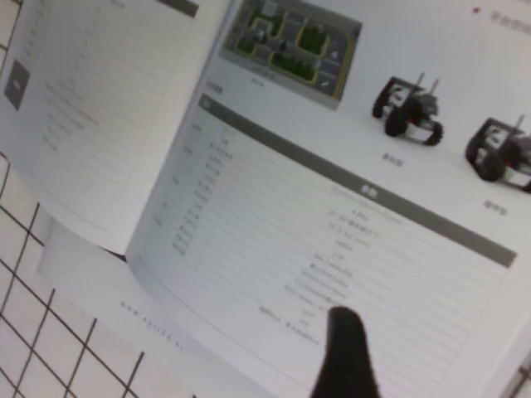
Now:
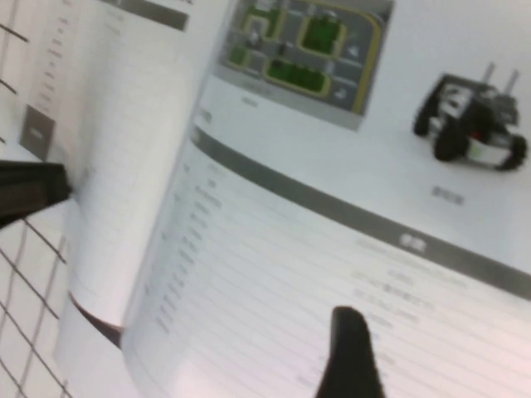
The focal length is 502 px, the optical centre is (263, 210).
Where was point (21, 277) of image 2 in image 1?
[3, 213]
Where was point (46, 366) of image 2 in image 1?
[29, 288]
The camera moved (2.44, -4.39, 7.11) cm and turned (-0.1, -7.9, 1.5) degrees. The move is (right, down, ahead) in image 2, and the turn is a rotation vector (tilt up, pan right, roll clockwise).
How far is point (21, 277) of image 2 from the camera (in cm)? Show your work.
Same point in image 1: (3, 213)
Lens distortion: small
Without the rotation = (3, 213) rotated by (0.1, 7.9, -1.5) degrees = (86, 218)
Parallax in x = 86 - 21 = 65 px
Pixels from centre = 86 - 263 = -177 px
Depth = (focal length * move right - pixels from centre * move ahead) / parallax = (502 * 2.44 - (-177) * 7.11) / 65 = (1224.88 - (-1258.47)) / 65 = 2483.35 / 65 = 38.2 cm
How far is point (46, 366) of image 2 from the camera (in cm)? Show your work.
Same point in image 1: (29, 288)
Lens distortion: small
Without the rotation = (29, 288) rotated by (0.1, 7.9, -1.5) degrees = (111, 288)
Parallax in y = 288 - 366 = -78 px
Pixels from centre = 288 - 210 = 78 px
Depth = (focal length * move down - pixels from centre * move ahead) / parallax = (502 * (-4.39) - 78 * 7.11) / (-78) = (-2203.78 - 554.58) / (-78) = -2758.36 / (-78) = 35.4 cm
